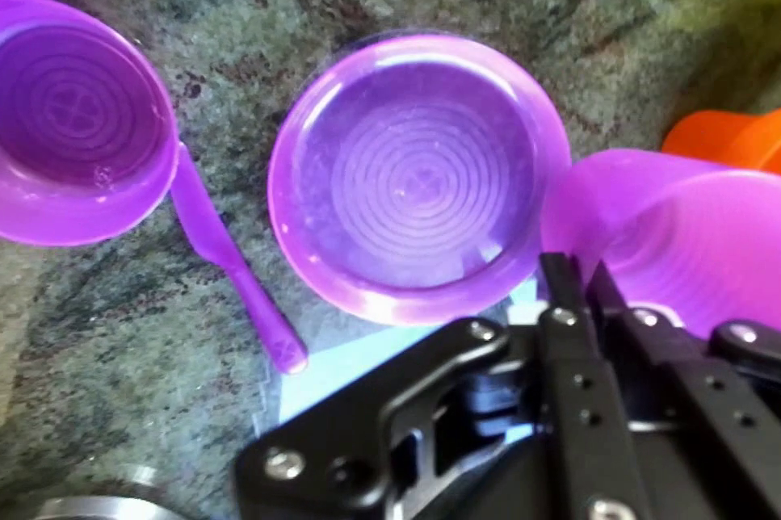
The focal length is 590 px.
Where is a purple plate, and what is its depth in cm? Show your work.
Pixel: (415, 181)
Opposite edges: (366, 319), (462, 38)
Size in the image = sqrt((462 - 366)**2 + (319 - 38)**2) = 297 px
Actual size ~ 18.5 cm
Depth = focal length * actual size / size in the image = 590 * 18.5 / 297 = 36.8 cm
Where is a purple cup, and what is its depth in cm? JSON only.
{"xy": [730, 236], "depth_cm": 20.0}
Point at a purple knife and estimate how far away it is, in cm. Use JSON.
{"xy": [233, 270], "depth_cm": 37.0}
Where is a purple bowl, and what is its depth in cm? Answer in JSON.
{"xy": [68, 108], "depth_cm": 31.5}
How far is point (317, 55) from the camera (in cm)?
33.5
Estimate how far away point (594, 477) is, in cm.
7.4
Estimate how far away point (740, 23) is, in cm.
38.2
